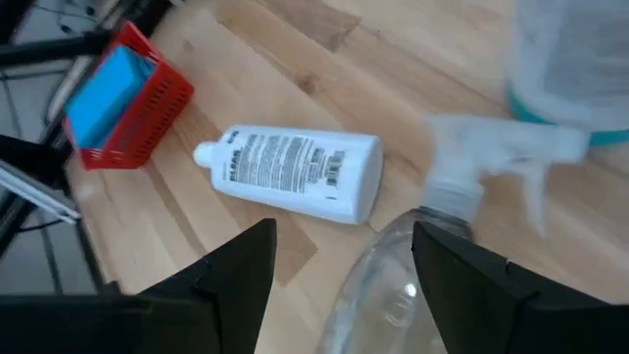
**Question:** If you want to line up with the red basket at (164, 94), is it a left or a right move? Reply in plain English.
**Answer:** The red basket is positioned to the gripper's left.

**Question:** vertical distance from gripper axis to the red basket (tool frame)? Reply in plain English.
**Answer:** The up/down move of the end effector in its own frame that lines it up with the red basket is 2cm up.

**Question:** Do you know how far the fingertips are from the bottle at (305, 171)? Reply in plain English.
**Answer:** Right now, the bottle at (305, 171) is 13cm from the gripper tips.

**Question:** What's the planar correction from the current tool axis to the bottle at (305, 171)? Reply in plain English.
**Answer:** In the gripper's own frame, pointing the fingers straight at the bottle at (305, 171) calls for a shift of 2cm left and 2cm down.

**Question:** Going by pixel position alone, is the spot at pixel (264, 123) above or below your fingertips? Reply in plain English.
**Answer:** In the photo, the spot at pixel (264, 123) is above the fingertips.

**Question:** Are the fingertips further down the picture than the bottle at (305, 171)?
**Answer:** Yes.

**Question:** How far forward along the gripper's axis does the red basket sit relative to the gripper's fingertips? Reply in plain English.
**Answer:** The forward offset of the red basket from the gripper's fingertips along the tool axis is 27cm.

